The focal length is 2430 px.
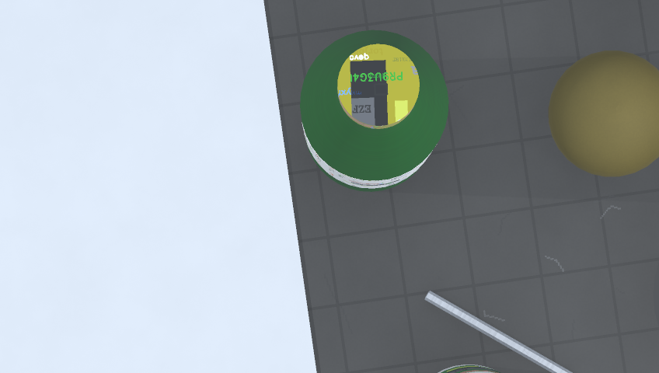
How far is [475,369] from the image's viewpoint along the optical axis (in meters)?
1.041

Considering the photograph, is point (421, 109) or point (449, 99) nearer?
point (421, 109)

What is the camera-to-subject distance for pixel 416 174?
111.7 centimetres

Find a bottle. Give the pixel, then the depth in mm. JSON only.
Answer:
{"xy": [373, 109], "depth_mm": 886}

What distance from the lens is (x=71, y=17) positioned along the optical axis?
1988mm

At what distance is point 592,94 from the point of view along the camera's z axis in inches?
41.90

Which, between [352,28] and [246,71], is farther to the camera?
[246,71]

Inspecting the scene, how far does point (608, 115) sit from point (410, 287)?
126 mm

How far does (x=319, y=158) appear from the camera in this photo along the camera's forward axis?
1.007 meters

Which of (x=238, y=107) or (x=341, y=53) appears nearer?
(x=341, y=53)

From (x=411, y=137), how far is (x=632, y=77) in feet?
0.506

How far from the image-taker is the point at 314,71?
0.973m

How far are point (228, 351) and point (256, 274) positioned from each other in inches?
2.62

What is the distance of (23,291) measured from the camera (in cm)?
197.9

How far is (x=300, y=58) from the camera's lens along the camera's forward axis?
1119 mm

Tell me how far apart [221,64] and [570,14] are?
0.889m

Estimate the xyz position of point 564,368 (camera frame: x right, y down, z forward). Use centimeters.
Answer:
(10.7, 8.3, 111.0)

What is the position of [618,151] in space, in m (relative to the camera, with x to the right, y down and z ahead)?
(0.127, -0.016, 1.066)
